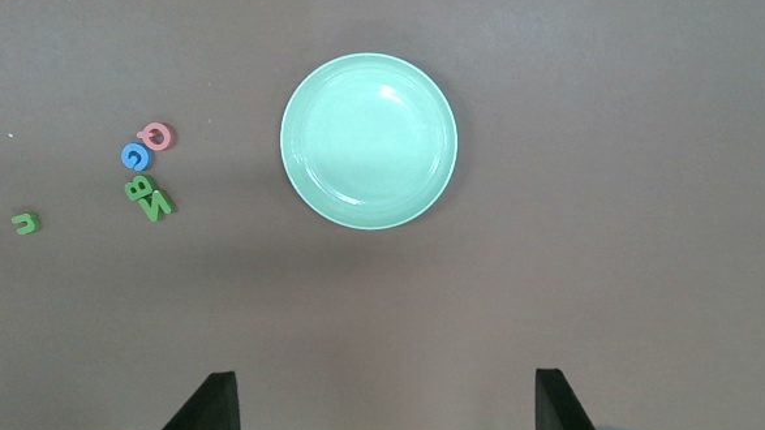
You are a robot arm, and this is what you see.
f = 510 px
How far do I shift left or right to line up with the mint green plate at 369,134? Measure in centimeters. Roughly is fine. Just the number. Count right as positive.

-4

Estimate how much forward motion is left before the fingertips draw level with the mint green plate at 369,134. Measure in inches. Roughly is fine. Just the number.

17

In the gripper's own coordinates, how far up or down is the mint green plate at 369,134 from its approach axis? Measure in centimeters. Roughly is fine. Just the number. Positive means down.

-8

